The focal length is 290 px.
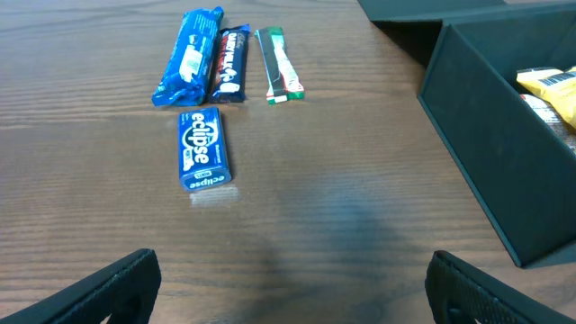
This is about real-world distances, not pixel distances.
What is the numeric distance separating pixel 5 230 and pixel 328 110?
0.30 m

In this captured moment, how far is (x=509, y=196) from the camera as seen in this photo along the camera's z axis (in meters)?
0.19

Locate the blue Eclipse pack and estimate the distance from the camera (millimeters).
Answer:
[202, 149], 243 millimeters

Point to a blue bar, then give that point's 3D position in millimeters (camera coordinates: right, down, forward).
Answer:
(188, 55), at (-104, -110, 297)

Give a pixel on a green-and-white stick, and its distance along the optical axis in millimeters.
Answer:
(280, 66), 318 millimeters

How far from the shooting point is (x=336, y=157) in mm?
262

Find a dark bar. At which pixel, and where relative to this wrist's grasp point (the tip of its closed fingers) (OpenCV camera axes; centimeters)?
(230,66), offset (-6.4, -14.0, 22.5)

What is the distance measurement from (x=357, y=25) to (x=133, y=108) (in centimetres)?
30.3

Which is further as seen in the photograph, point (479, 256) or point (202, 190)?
point (202, 190)

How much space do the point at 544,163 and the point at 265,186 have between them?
18.7 centimetres

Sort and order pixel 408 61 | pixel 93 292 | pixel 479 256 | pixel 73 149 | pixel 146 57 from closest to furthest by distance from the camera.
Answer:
pixel 93 292
pixel 479 256
pixel 73 149
pixel 408 61
pixel 146 57

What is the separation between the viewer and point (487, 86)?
0.20m

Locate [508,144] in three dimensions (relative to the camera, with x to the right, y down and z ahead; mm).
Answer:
(143, -12, 190)

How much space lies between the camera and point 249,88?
32.6 centimetres

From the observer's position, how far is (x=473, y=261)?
0.20 m

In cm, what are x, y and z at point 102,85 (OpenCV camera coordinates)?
(-22.3, -9.1, 34.4)

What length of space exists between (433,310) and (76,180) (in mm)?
294

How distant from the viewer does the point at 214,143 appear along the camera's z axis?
0.808 feet

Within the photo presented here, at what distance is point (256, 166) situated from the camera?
260mm

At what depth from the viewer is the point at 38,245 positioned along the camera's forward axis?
225 mm

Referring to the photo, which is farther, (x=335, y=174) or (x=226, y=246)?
(x=335, y=174)
